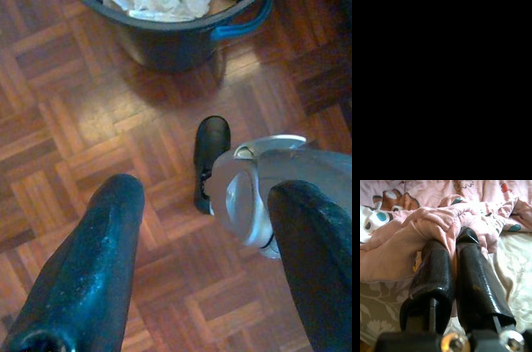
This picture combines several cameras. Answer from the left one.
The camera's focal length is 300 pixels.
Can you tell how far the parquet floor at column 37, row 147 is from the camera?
0.628 metres.
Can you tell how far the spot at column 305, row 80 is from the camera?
0.610 metres.
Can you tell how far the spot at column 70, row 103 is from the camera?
0.621 metres.
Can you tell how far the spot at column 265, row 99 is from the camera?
0.614 metres.
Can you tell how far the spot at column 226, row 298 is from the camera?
0.648 metres.
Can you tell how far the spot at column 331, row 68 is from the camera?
0.607 metres.
